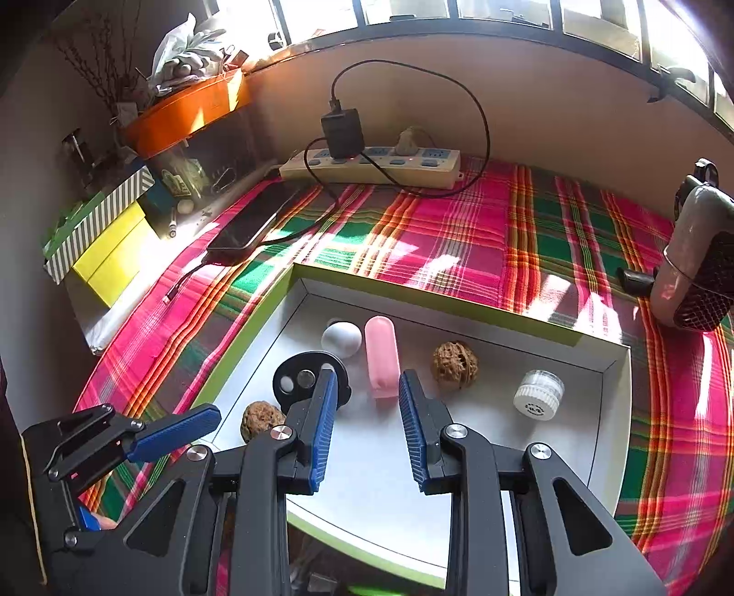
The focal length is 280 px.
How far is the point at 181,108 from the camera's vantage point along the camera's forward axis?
0.272 m

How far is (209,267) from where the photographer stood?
288mm

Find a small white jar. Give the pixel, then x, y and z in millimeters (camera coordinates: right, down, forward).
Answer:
(538, 392), at (90, 44, 122)

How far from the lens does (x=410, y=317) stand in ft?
0.626

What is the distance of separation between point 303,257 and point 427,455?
226 millimetres

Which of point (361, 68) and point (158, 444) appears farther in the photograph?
point (361, 68)

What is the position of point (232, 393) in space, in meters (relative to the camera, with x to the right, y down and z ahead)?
(-0.091, 0.059, 0.173)

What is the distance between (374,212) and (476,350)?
0.611 ft

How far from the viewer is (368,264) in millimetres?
238

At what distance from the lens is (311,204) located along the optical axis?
33.3cm

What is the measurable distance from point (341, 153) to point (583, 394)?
15.01 inches

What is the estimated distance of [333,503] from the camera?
0.427 feet

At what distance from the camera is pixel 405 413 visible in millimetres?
101

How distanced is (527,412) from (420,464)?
102 mm

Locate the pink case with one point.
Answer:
(381, 358)

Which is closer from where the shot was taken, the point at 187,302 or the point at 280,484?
the point at 280,484

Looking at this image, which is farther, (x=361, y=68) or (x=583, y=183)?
(x=361, y=68)

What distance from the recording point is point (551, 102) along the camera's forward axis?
23.4 centimetres

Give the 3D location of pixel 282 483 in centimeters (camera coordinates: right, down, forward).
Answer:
(-2.3, 4.8, 6.4)
